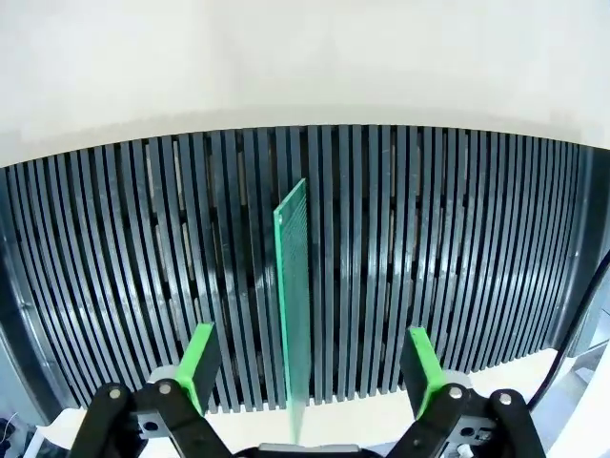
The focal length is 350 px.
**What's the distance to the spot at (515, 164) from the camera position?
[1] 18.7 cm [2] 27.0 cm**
[1] 18.7 cm

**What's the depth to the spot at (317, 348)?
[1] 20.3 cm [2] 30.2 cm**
[1] 20.3 cm

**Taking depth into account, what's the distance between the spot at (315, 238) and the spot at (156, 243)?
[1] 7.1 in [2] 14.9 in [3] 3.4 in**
[3] 3.4 in

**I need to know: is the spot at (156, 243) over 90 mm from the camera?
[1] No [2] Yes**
[2] Yes

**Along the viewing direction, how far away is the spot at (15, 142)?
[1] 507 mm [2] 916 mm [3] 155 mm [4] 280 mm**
[3] 155 mm

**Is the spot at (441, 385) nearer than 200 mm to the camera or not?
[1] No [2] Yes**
[2] Yes

